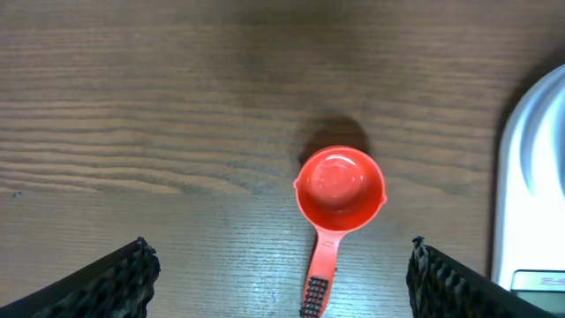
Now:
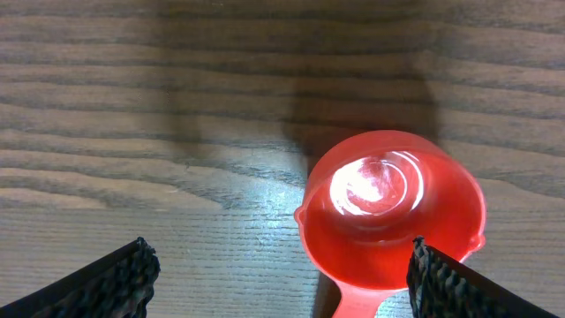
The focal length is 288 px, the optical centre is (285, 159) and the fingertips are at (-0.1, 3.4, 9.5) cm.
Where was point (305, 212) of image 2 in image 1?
[299, 183]
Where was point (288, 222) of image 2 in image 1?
[289, 203]
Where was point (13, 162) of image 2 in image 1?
[135, 164]
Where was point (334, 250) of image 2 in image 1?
[314, 212]
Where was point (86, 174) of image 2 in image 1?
[173, 172]
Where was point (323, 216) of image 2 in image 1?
[308, 191]
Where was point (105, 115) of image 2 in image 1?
[193, 138]
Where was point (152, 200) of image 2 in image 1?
[210, 188]
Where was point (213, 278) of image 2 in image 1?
[241, 241]
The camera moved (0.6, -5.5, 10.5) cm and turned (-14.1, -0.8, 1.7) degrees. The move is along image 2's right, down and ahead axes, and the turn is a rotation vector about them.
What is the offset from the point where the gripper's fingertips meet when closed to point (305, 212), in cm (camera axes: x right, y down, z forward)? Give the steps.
Same point in image 1: (299, 183)
Lens distortion: small
Without the rotation = (299, 183) rotated by (14.1, 0.8, -1.7) degrees = (303, 111)
Disparity in y = 111 − 212 = -101 px
Pixels from centre = 111 − 159 = -48 px
Depth = (focal length × move down − pixels from centre × move ahead) / disparity = (288 × (-5.5) − (-48) × 10.5) / (-101) = (-1584 − (-504)) / (-101) = -1080 / (-101) = 10.7 cm
Right of the camera = (x − centre x) × depth / focal length = (305 − 285) × 10.7 / 288 = 0.7 cm
Down from the camera = (y − centre y) × depth / focal length = (212 − 159) × 10.7 / 288 = 2.0 cm
From the fingertips = (right, down, depth) − fingertips = (0.7, 2.0, 10.7) − (-0.1, 3.4, 9.5) = (0.8, -1.4, 1.2) cm
Would the fingertips close on that exact spot? no
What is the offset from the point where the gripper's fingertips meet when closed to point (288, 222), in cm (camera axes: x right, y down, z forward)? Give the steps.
Same point in image 1: (289, 203)
Lens distortion: small
Without the rotation = (289, 203) rotated by (14.1, 0.8, -1.7) degrees = (293, 132)
Disparity in y = 132 − 222 = -90 px
Pixels from centre = 132 − 159 = -27 px
Depth = (focal length × move down − pixels from centre × move ahead) / disparity = (288 × (-5.5) − (-27) × 10.5) / (-90) = (-1584 − (-283.5)) / (-90) = -1300.5 / (-90) = 14.4 cm
Right of the camera = (x − centre x) × depth / focal length = (288 − 285) × 14.4 / 288 = 0.2 cm
Down from the camera = (y − centre y) × depth / focal length = (222 − 159) × 14.4 / 288 = 3.2 cm
From the fingertips = (right, down, depth) − fingertips = (0.2, 3.2, 14.4) − (-0.1, 3.4, 9.5) = (0.3, -0.2, 4.9) cm
Would the fingertips close on that exact spot? no
